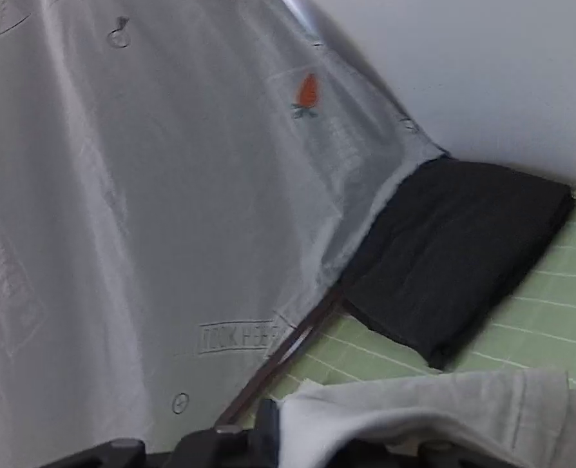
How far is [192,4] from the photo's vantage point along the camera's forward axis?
0.588 m

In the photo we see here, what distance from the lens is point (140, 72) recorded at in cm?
56.0

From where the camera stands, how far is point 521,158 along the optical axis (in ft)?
1.895

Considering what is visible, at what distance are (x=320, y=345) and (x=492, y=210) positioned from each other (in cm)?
30.6

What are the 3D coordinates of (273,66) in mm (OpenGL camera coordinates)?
(-19, 230, -633)

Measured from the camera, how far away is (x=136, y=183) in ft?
1.821

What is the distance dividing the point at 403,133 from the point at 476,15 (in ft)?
0.723

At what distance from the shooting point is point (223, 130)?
60.4 cm

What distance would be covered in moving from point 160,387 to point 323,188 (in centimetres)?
33.5

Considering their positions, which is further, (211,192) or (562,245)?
(211,192)

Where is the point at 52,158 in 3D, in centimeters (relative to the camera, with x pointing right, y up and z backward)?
(-28.0, 9.7, -52.6)

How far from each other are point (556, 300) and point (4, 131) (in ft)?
2.109

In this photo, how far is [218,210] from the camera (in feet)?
1.963

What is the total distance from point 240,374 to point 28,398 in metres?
0.279

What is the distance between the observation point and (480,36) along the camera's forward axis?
503mm

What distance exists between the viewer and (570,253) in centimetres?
46.0

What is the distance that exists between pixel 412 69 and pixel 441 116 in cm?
7.8

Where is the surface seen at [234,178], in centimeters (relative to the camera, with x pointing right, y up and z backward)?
(-6.8, 7.1, -60.9)

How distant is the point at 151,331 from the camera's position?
1.827 ft

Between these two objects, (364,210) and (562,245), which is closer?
(562,245)
